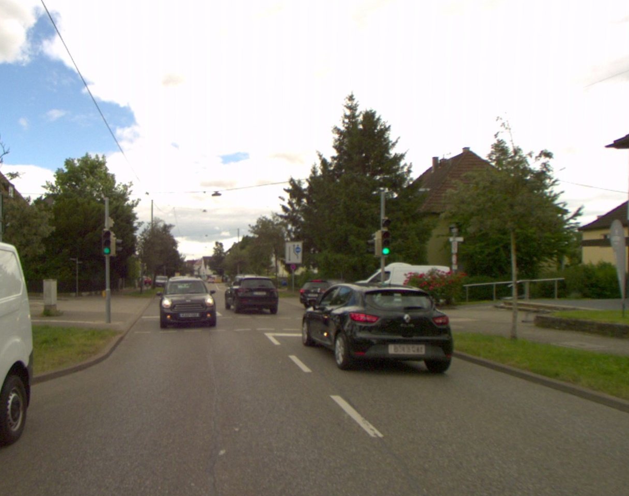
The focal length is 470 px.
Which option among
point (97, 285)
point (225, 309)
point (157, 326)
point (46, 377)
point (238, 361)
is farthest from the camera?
point (97, 285)

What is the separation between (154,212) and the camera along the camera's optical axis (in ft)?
172

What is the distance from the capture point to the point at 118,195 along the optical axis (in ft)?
136

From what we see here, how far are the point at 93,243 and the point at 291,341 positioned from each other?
78.5 feet

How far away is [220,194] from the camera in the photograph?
24520 millimetres

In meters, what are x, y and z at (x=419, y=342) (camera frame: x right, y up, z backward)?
(1.44, -1.43, -7.52)

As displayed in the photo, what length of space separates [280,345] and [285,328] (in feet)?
12.4

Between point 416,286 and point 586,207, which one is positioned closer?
point 416,286

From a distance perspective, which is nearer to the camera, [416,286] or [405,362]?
[405,362]

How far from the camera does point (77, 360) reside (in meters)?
8.18

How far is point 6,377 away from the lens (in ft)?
12.0

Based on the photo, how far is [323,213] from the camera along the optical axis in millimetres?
37366

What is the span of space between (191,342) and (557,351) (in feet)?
26.2

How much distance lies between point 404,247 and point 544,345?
21.7m

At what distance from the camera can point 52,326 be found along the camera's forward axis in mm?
13399

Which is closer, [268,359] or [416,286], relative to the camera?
[268,359]

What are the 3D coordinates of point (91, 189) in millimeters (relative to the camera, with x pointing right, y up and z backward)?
(-19583, 5238, -38222)

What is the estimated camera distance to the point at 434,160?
48.8m

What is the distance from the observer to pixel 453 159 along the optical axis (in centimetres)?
4497

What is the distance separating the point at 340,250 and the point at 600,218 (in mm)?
30139

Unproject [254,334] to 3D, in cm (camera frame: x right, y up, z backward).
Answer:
(-177, -242, -1300)

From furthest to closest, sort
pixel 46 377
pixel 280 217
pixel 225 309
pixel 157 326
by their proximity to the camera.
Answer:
pixel 280 217 > pixel 225 309 > pixel 157 326 > pixel 46 377

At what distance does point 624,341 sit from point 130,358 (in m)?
10.8
